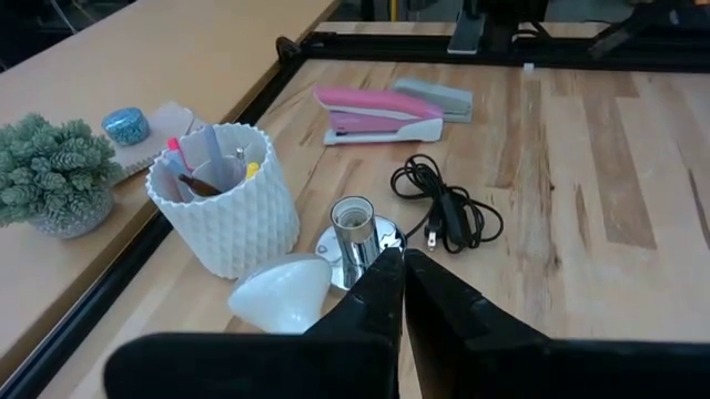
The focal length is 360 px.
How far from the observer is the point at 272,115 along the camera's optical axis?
601 mm

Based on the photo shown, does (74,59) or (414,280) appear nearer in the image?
(414,280)

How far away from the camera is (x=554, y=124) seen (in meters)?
0.499

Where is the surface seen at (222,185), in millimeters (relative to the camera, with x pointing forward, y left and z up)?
(378, 143, 18)

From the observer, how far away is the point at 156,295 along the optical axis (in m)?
0.388

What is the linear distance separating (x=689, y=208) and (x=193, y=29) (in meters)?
1.072

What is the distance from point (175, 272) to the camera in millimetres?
407

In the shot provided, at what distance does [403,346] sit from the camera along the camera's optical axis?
321mm

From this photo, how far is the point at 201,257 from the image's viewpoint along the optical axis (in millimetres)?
363

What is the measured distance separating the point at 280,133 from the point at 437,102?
9.61 inches

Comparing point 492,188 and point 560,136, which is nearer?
point 492,188

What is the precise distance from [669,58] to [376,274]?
27.64 inches

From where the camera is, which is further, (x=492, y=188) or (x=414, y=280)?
(x=492, y=188)

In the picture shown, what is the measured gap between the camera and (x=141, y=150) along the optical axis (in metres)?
0.577

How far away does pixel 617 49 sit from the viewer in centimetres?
57.3

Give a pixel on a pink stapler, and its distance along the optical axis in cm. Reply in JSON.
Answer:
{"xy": [377, 114], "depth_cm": 48.0}

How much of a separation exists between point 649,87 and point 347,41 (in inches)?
20.58

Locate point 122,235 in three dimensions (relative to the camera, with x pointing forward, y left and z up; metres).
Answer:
(0.463, 0.307, -0.042)
